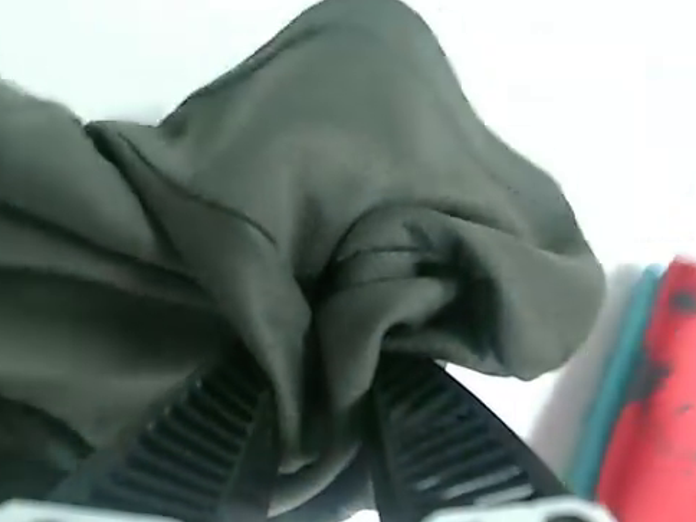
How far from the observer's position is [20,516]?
0.076 meters

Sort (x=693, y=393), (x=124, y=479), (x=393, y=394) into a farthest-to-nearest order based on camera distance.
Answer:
(x=693, y=393) > (x=393, y=394) > (x=124, y=479)

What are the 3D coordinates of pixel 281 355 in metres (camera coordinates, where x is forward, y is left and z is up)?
(0.119, 0.012, -0.017)

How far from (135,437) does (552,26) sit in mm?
198

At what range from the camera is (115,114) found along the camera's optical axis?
0.213 metres

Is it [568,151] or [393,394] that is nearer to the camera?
[393,394]

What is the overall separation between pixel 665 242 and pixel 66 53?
21.4 centimetres

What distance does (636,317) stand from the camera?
0.222 metres

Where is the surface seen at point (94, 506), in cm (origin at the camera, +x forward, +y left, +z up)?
(8.2, 3.1, -3.0)

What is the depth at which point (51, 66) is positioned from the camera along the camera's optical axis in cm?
21.1

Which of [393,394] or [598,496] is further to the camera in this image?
[598,496]

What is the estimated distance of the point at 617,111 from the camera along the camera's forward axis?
0.749 feet

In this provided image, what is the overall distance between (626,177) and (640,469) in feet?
0.324

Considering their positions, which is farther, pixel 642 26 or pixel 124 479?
pixel 642 26

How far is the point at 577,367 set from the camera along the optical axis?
0.229 m

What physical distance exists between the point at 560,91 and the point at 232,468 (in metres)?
0.184

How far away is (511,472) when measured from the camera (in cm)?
8.9

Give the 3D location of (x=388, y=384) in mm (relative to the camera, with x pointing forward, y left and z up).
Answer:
(112, -7, -21)

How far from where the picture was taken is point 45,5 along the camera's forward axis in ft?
0.690

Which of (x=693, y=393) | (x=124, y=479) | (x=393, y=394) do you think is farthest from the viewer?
(x=693, y=393)

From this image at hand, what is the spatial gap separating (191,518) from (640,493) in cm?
15.8

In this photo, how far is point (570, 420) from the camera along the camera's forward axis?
0.230 m

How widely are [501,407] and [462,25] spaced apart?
134mm
